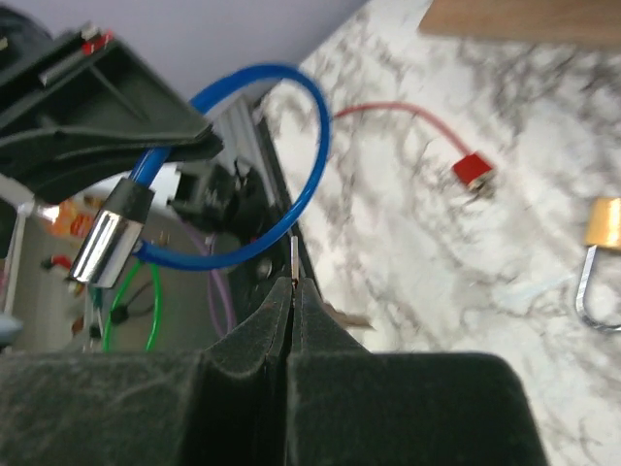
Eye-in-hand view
[request] How far away from the viewer does the spot at (374, 42) sit?
[reply] about 58.0 cm
[request] What is the depth value of the spot at (17, 327)?
[reply] about 182.6 cm
[request] The spot at (185, 278) farther than the spot at (366, 139) by?
[reply] about 15.2 cm
[request] distance from camera to the spot at (347, 316)?
[reply] about 45.6 cm
[request] Is the camera more than 20 cm away from the spot at (365, 288)? Return a boolean.
[reply] true
